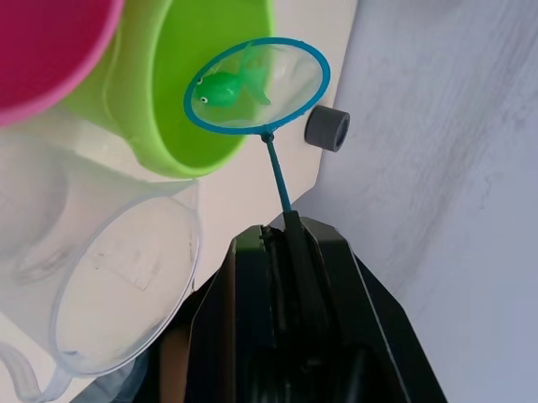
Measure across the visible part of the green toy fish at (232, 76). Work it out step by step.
Physical size ≈ 3.1 cm
Edges: (203, 77), (266, 75)
Size in pixels = √((266 − 203)² + (77 − 75)²) = 63 px
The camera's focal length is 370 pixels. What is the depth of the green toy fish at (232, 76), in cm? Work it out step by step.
Depth = focal length × physical size ÷ size in pixels = 370 × 3.1 ÷ 63 = 18.2 cm
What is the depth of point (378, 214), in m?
0.745
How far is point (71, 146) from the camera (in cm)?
21.9
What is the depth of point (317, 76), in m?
0.181
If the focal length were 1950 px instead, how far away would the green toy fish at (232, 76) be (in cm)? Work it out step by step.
Depth = focal length × physical size ÷ size in pixels = 1950 × 3.1 ÷ 63 = 96.0 cm
